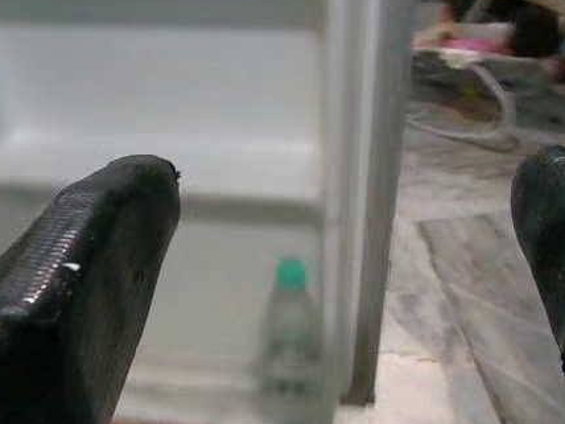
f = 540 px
Teleop here, how wide is the bottle at pixel (292, 359) so I can set the jaws in inches? Leave out the unit.
2.2

